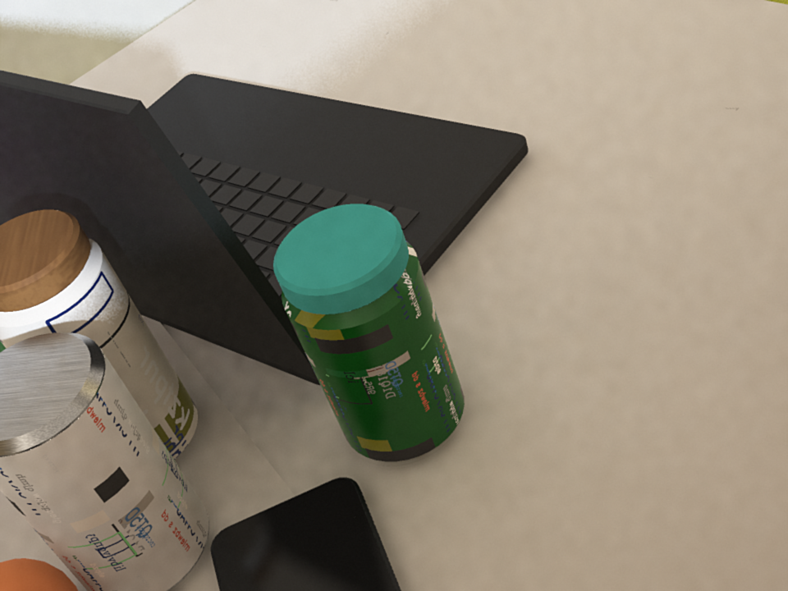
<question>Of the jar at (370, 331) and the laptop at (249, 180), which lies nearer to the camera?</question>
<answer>the jar</answer>
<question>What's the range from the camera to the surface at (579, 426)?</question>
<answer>about 0.497 m</answer>
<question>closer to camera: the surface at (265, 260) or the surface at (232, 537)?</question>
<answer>the surface at (232, 537)</answer>
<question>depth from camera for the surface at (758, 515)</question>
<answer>about 0.439 m</answer>
